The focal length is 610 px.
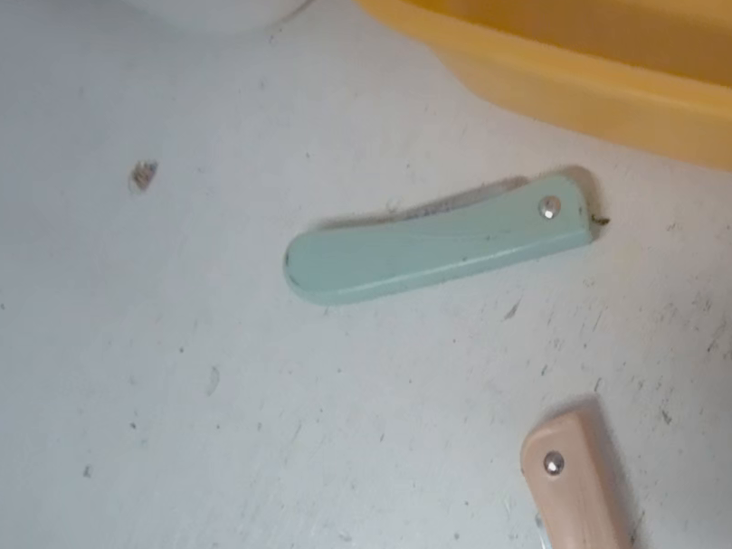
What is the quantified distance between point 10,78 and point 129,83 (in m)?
0.055

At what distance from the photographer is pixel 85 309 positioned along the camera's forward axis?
0.248 meters

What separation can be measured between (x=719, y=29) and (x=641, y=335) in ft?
0.297

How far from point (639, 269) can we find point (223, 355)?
136 mm

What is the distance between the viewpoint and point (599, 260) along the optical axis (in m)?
0.171

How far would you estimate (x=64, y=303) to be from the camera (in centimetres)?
25.2

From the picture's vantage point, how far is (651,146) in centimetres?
15.3

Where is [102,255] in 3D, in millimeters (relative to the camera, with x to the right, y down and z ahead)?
(-86, -7, 249)

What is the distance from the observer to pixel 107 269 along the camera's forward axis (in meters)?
0.247

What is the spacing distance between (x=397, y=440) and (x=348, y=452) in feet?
0.052

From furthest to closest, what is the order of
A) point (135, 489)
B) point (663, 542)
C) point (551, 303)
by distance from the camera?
point (135, 489) → point (551, 303) → point (663, 542)

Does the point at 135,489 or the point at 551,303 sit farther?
the point at 135,489

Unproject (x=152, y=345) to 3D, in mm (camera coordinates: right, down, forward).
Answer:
(-66, 21, 233)

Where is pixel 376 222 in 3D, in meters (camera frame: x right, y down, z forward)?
(0.006, -0.016, 0.207)

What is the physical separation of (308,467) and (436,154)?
99 mm

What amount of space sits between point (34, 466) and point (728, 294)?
9.04 inches

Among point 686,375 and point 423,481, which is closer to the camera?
point 686,375

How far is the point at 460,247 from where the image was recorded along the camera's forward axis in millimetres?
185

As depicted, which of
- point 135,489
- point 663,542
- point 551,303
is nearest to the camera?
point 663,542

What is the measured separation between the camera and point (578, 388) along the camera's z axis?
0.168 m

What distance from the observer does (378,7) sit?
14.3 centimetres

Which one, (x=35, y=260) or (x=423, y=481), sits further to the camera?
(x=35, y=260)

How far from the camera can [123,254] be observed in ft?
0.805
